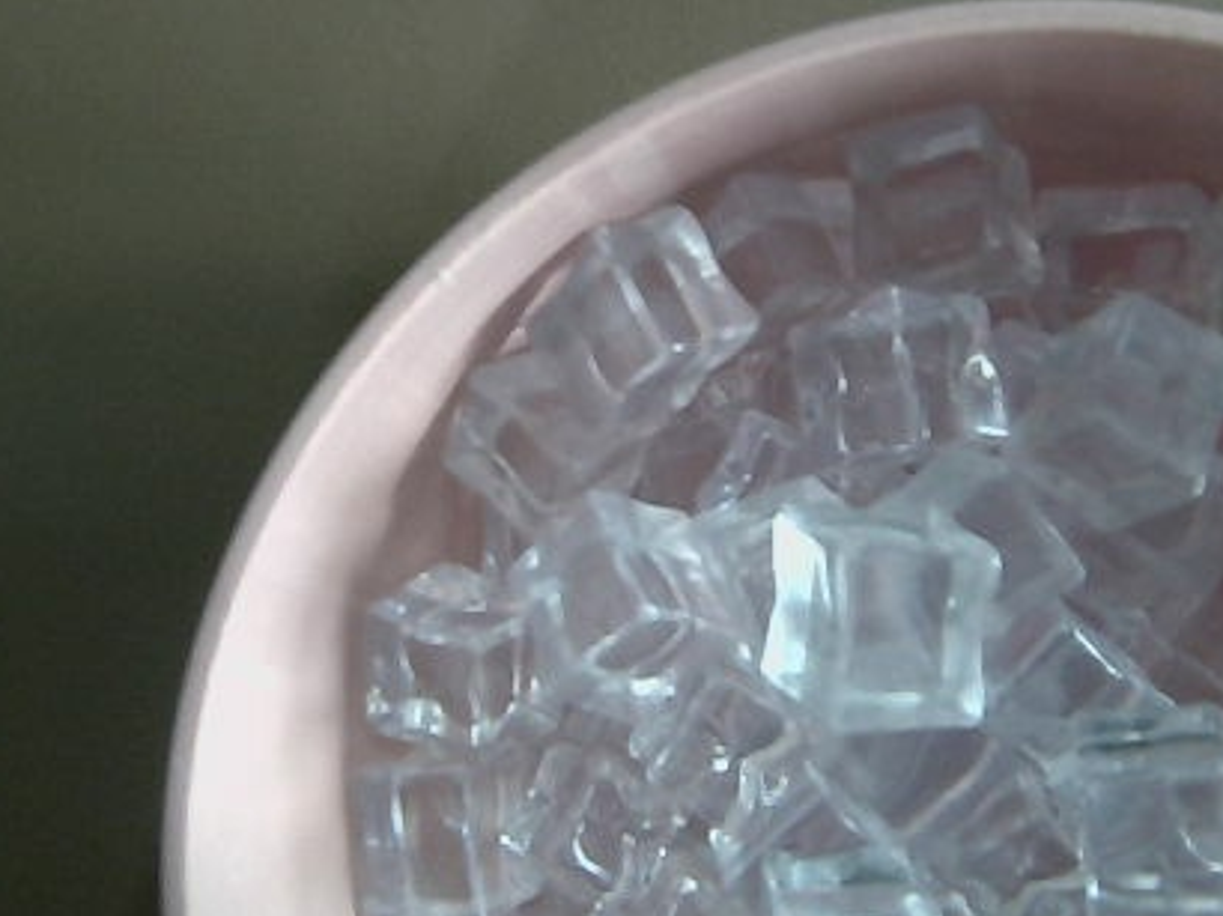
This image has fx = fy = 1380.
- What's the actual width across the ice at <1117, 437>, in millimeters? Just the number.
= 25
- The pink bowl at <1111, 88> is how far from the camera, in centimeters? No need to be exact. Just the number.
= 17
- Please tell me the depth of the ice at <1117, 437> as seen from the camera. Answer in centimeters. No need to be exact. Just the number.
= 18
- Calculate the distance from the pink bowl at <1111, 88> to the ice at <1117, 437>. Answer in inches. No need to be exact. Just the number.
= 2
